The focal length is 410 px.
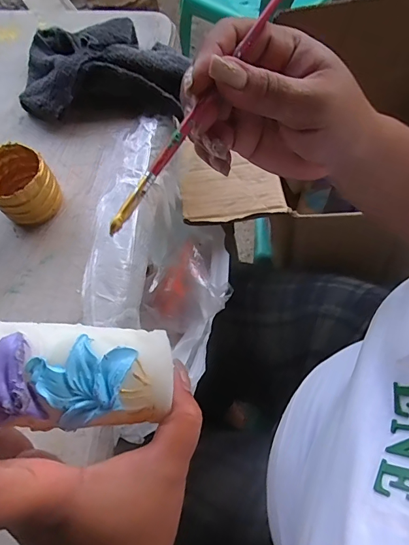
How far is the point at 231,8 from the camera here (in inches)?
43.16

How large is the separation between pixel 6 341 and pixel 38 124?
33.7 cm

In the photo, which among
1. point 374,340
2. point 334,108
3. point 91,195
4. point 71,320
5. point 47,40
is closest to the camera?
point 334,108

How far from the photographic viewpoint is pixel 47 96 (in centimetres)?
42.1

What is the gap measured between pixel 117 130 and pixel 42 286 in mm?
186

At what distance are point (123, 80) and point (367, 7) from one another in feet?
1.144

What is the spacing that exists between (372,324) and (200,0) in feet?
3.735

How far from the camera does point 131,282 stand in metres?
0.365

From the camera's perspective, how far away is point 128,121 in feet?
1.425

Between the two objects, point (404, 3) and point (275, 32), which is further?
point (404, 3)

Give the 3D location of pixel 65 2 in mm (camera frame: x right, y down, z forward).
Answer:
(-573, -1117, 1671)

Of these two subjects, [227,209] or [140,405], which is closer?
[140,405]

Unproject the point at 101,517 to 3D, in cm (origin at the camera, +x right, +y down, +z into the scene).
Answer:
(-4.3, 10.3, 17.6)

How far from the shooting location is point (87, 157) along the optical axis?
420 millimetres

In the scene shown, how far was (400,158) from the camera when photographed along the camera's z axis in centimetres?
26.5

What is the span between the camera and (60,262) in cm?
36.5

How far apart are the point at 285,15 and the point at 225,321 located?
392 mm

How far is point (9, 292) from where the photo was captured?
354 mm

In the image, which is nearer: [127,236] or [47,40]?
[127,236]

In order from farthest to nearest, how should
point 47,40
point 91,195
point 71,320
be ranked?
1. point 47,40
2. point 91,195
3. point 71,320

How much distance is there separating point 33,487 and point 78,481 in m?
0.019

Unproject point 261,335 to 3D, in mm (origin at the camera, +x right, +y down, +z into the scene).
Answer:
(69, 75, 486)

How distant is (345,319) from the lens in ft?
1.435
